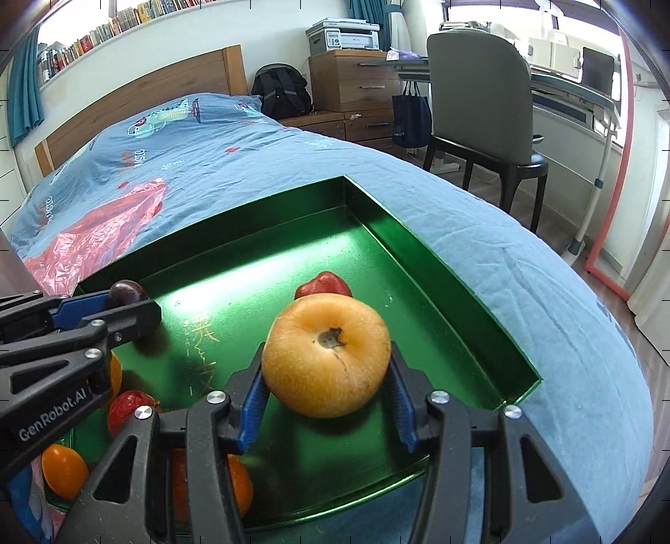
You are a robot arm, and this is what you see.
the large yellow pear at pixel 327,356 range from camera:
8.6 cm
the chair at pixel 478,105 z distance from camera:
58.4 cm
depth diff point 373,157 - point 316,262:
16.4 cm
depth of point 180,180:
42.1 cm
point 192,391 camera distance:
12.5 cm
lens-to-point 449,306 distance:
13.5 cm
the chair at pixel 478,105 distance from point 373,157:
61.3 cm
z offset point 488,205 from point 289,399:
16.5 cm
